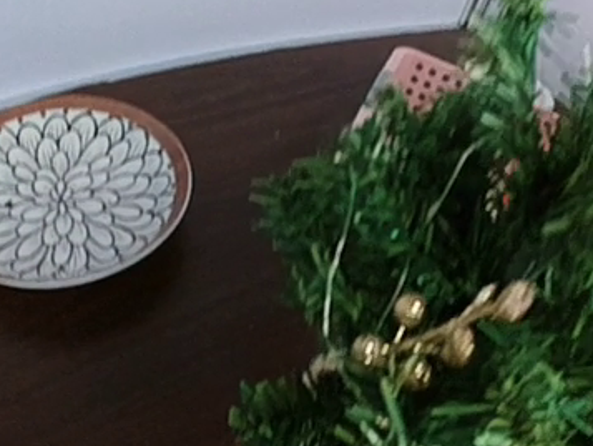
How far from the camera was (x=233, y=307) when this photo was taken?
0.397 metres

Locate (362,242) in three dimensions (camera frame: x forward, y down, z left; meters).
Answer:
(0.181, 0.006, -0.022)

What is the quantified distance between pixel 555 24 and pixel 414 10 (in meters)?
0.227

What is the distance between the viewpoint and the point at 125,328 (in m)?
0.366

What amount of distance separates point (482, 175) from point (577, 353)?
0.219 ft

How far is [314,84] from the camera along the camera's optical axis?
624 mm

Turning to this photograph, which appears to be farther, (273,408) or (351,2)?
(351,2)

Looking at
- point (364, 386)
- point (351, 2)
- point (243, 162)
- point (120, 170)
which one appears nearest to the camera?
point (364, 386)

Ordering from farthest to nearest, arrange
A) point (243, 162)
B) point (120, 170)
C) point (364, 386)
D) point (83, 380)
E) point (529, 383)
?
point (243, 162) > point (120, 170) > point (83, 380) > point (364, 386) > point (529, 383)

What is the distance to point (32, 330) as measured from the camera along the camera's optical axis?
34.8cm

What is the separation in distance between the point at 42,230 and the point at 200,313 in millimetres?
138

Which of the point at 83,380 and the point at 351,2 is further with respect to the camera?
the point at 351,2

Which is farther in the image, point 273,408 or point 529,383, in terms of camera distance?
point 273,408

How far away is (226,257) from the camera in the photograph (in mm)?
427

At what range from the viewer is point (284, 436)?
172 mm

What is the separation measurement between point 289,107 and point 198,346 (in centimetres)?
30.1

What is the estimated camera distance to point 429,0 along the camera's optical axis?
2.665 ft

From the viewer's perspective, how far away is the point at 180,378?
0.350m

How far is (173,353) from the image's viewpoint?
0.361m

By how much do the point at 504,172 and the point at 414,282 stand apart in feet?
0.150

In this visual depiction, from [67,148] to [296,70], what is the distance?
291mm

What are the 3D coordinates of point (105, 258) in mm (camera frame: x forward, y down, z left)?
(386, 24, 138)

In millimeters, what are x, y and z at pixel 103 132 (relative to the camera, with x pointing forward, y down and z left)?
(467, -80, 169)
